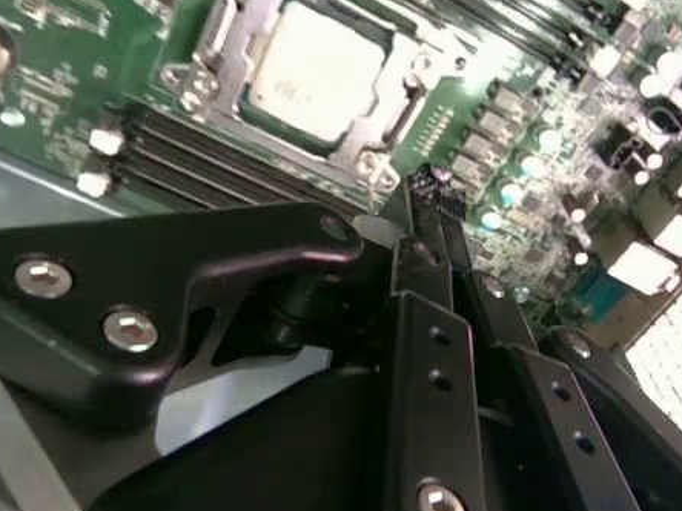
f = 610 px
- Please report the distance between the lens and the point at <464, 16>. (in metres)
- It's about 0.215 m away.
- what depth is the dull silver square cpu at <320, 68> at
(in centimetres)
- Roughly 22.2 cm.
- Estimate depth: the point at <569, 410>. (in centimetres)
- It's 8.8 cm away.
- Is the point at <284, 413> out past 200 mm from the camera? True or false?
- false
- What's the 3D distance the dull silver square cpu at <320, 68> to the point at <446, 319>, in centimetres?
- Roughly 14.9 cm in a straight line.
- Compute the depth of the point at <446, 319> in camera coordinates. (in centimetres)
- Somewhere near 9.8 cm.
